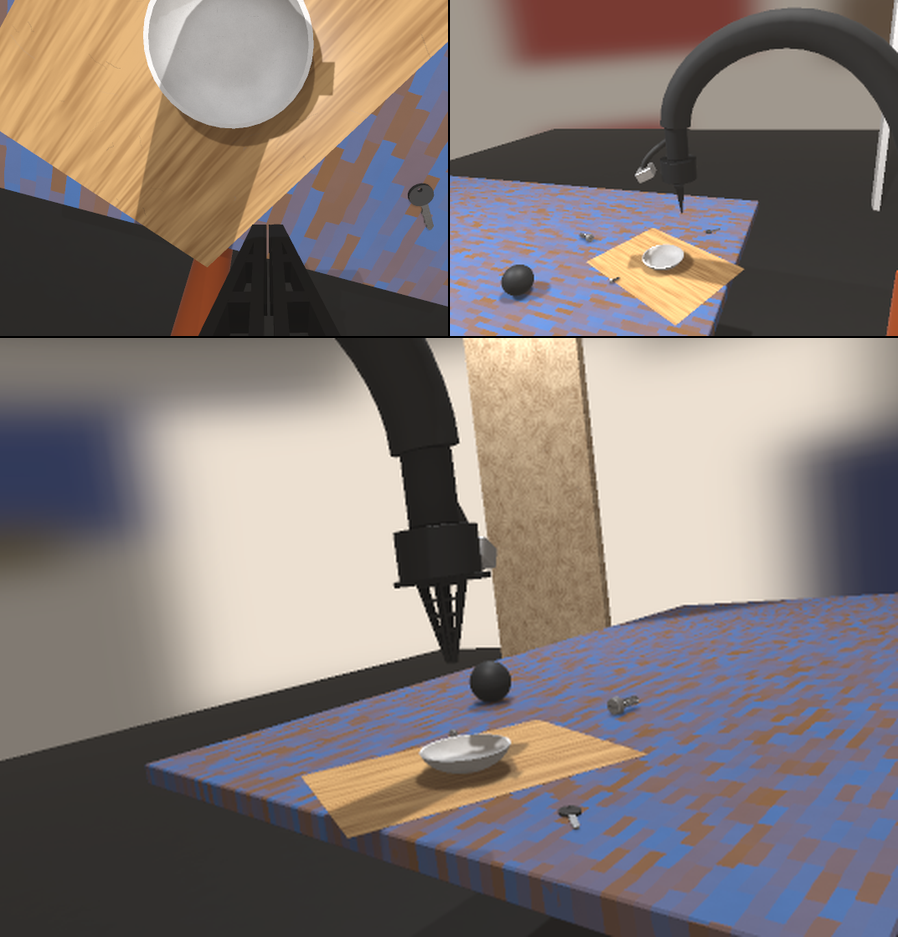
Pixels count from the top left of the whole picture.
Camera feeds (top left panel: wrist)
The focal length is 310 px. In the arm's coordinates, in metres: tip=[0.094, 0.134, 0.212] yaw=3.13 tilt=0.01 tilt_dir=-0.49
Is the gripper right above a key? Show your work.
Key: at (422, 201)
Spot straight below the gripper: (267, 120)
Gap right in the picture ~ 0.124 m
Gap up in the picture ~ -0.069 m
Picture right, in the arm's axes = (cos(yaw), sin(yaw)) = (cos(3.13), sin(3.13)) = (-1.000, 0.012)
Picture up, in the arm's axes = (-sin(yaw), cos(yaw)) = (-0.012, -1.000)
Move = gap right * picture right + gap up * picture up = 0.124 * (-1.000, 0.012) + (-0.069) * (-0.012, -1.000) = (-0.123, 0.070) m
Goal = tip + move = (0.094, 0.134) + (-0.123, 0.070) = (-0.029, 0.204) m
Length of the move = sqrt((-0.123)**2 + 0.070**2) = 0.142 m
Lined up (within 0.02 m)? 0.142 >= 0.02, so no
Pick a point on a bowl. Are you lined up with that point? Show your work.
Bowl: at (228, 39)
Spot straight below the gripper: (267, 120)
Gap right in the picture ~ -0.026 m
Gap up in the picture ~ 0.058 m
Picture right, in the arm's axes = (cos(yaw), sin(yaw)) = (cos(3.13), sin(3.13)) = (-1.000, 0.012)
Picture up, in the arm's axes = (-sin(yaw), cos(yaw)) = (-0.012, -1.000)
Move = gap right * picture right + gap up * picture up = -0.026 * (-1.000, 0.012) + 0.058 * (-0.012, -1.000) = (0.025, -0.058) m
Goal = tip + move = (0.094, 0.134) + (0.025, -0.058) = (0.119, 0.076) m
Length of the move = sqrt(0.025**2 + (-0.058)**2) = 0.063 m
Lined up (within 0.02 m)? 0.063 >= 0.02, so no
